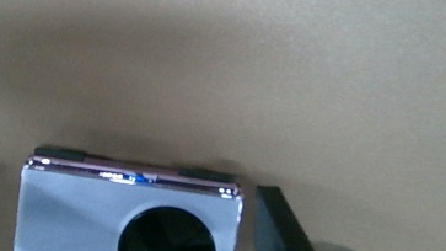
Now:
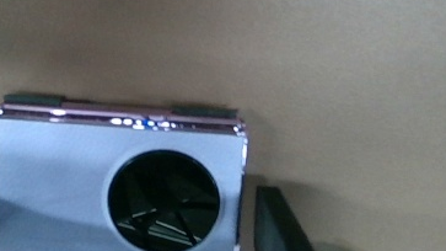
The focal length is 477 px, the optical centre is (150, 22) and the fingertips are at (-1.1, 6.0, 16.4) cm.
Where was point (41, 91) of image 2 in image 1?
[65, 146]
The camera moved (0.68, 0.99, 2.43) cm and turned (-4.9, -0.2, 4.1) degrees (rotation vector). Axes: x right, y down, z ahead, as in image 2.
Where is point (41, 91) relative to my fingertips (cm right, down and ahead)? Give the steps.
Match in image 1: (65, 146)
Lens distortion: small
With the camera's turn undone = (65, 146) rotated by (4.9, 0.2, -4.1) degrees = (76, 109)
Shift in x = 76 - 41 = 35 px
Pixels from centre = 76 - 150 = -74 px
Depth = (focal length × move right - pixels from centre × move ahead) / shift = (477 × 0.68 - (-74) × 2.43) / 35 = (324.36 - (-179.82)) / 35 = 504.18 / 35 = 14.4 cm
Right of the camera = (x - centre x) × depth / focal length = (41 - 150) × 14.4 / 477 = -3.3 cm
Down from the camera = (y - centre y) × depth / focal length = (91 - 22) × 14.4 / 477 = 2.1 cm
Offset = (right, down, depth) - fingertips = (-3.3, 2.1, 14.4) - (-1.1, 6.0, 16.4) = (-2.2, -3.9, -2.0) cm
Between the fingers? no
